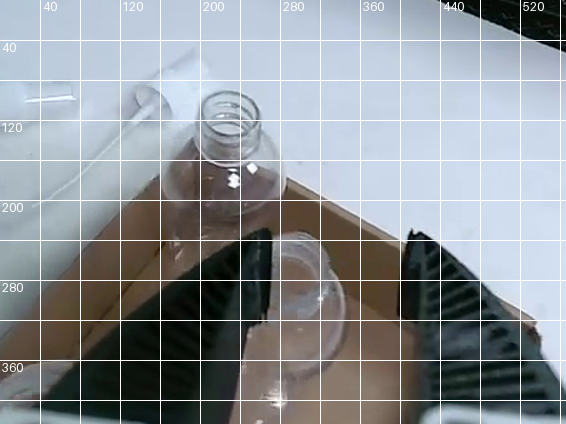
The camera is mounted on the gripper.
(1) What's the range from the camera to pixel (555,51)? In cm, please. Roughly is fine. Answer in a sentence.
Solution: From the look of it, pixel (555,51) is 40 cm from the camera.
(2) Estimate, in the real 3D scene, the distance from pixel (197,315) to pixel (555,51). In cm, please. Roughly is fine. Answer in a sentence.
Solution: Measured in 3D, the distance from pixel (197,315) to pixel (555,51) is 39 cm.
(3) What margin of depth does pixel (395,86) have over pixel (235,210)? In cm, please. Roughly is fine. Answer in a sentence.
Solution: From the viewpoint, pixel (395,86) is farther than pixel (235,210) by approximately 18 cm.
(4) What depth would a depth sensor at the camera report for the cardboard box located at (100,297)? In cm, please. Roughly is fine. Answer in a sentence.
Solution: The camera is separated from the cardboard box located at (100,297) by 24 cm.
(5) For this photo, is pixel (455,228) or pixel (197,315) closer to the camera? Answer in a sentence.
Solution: Between pixel (197,315) and pixel (455,228), the nearer to the camera turns out to be pixel (197,315).
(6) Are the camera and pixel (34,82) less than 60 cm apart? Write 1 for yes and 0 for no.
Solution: 1
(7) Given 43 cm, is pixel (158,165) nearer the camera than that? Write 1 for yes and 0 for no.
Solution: 1
